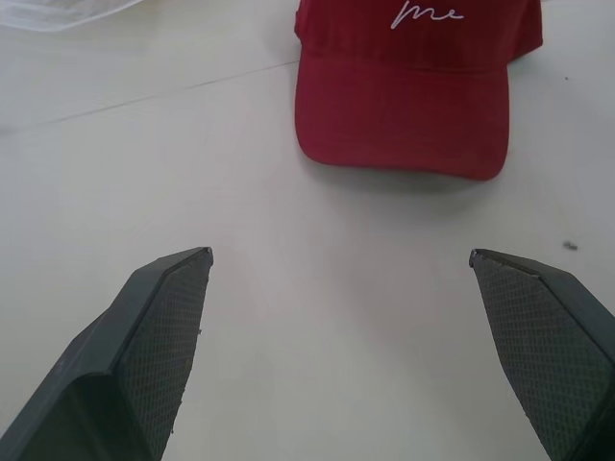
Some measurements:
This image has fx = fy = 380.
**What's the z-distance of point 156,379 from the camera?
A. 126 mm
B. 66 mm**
B

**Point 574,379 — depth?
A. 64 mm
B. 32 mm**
A

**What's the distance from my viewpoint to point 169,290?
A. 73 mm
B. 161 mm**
A

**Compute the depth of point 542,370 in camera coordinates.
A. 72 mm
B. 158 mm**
A

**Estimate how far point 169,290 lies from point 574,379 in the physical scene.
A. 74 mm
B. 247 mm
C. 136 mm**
A

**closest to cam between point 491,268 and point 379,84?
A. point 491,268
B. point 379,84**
A

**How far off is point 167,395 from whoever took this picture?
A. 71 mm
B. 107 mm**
A

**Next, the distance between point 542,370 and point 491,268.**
27 mm

